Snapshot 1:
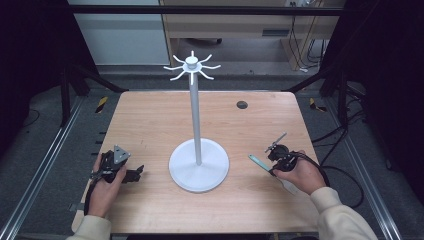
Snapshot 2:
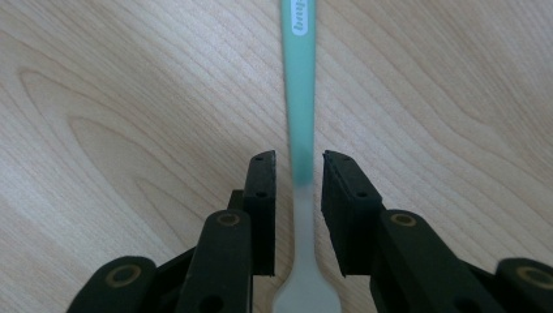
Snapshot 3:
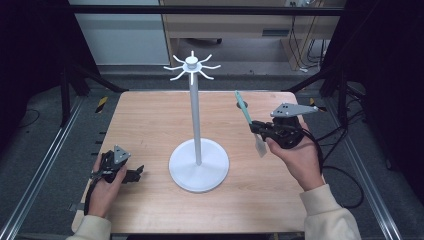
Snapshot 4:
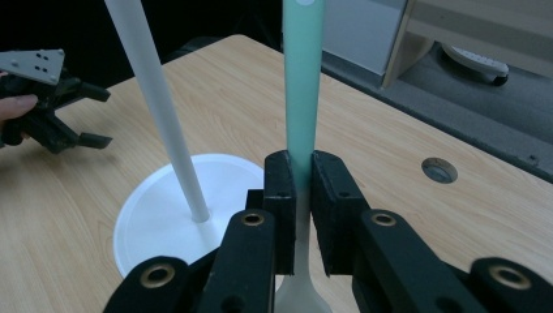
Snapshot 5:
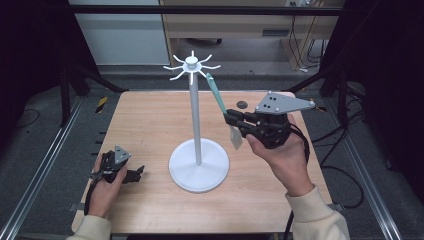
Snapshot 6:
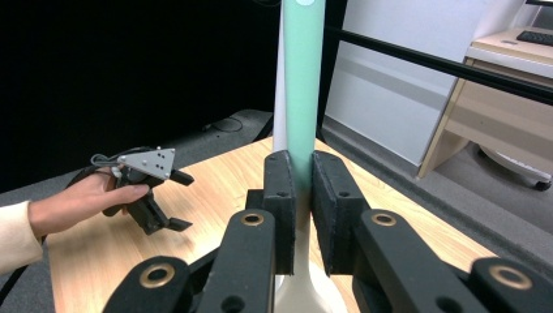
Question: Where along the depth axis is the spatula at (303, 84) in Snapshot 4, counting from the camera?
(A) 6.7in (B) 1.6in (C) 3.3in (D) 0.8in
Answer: (C)

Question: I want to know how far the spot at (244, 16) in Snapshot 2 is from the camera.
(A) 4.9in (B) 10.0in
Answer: (A)

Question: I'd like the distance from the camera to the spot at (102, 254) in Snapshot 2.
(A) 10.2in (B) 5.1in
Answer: (B)

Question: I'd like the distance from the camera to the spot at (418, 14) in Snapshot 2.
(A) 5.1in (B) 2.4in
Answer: (A)

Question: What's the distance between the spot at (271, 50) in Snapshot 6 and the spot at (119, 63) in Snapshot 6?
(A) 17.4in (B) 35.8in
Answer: (B)

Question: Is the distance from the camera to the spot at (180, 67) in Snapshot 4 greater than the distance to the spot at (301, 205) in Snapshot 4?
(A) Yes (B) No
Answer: (A)

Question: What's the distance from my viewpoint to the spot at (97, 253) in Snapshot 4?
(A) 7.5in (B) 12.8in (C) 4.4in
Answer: (B)

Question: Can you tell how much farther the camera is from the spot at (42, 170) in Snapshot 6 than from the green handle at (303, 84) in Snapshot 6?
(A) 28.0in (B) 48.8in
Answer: (B)

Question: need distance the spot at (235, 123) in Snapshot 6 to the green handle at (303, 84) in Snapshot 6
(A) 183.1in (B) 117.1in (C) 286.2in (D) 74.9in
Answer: (D)

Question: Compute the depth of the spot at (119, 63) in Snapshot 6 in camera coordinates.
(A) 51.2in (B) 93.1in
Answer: (A)

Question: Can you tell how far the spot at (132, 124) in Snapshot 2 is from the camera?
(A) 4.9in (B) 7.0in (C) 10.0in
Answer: (A)

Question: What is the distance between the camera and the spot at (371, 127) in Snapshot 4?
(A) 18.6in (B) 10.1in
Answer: (A)

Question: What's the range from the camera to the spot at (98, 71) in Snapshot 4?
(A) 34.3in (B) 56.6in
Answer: (B)

